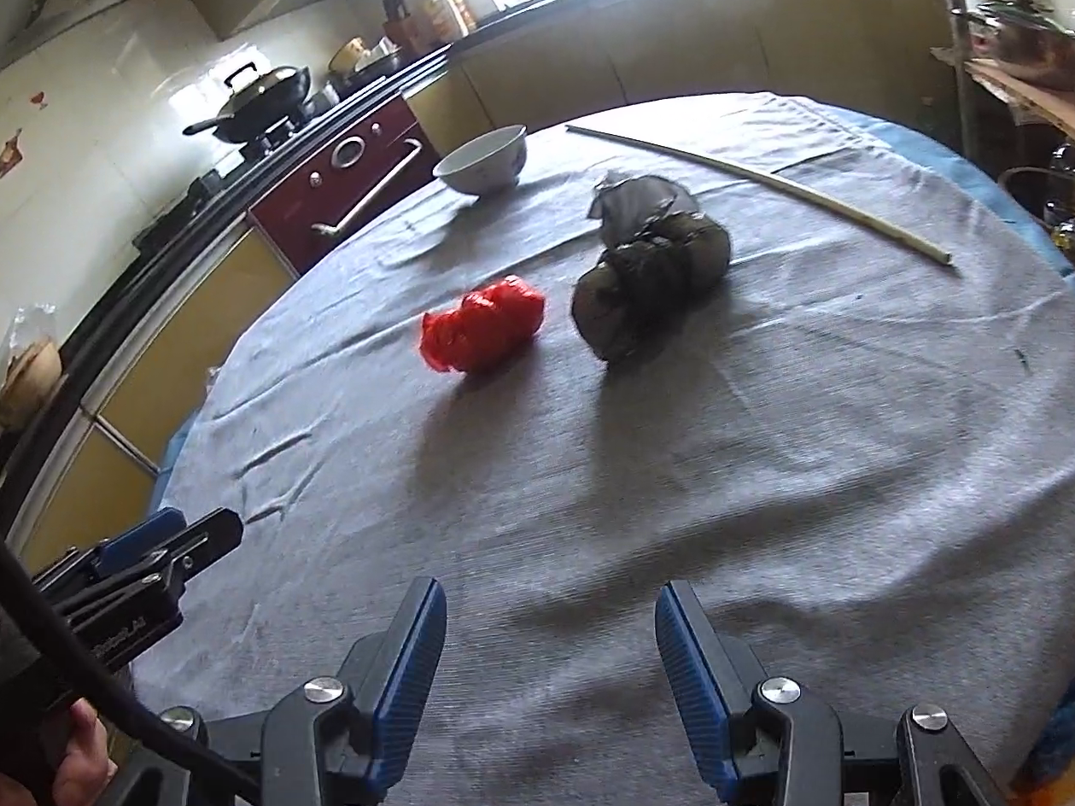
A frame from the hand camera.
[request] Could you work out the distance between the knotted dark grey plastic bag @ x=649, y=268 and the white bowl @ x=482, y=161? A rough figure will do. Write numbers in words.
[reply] Thirty-four centimetres
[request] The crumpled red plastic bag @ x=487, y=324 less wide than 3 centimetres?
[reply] No
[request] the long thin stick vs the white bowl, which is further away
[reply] The white bowl
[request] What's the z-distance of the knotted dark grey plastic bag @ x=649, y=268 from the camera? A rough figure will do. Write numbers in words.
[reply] Twenty-six centimetres
